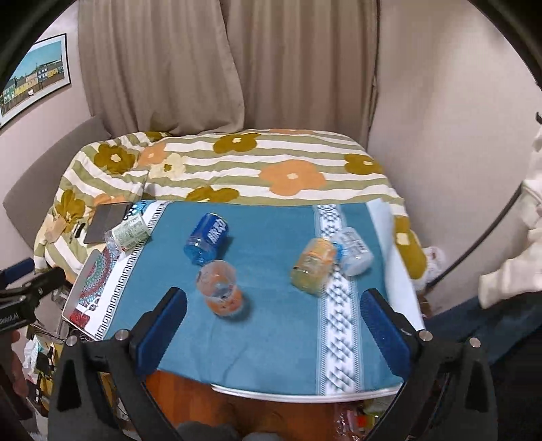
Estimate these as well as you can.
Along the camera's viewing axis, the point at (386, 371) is 236 millimetres out.
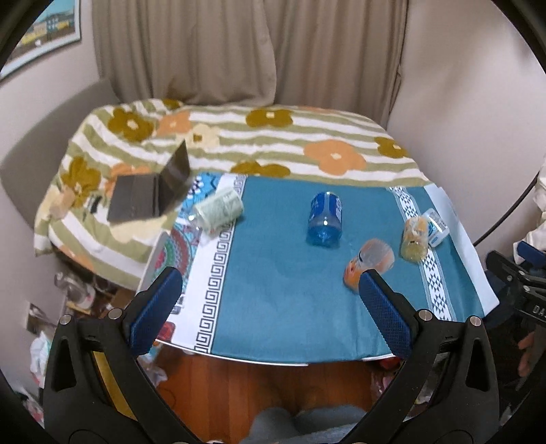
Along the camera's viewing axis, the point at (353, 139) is 1033 millimetres out.
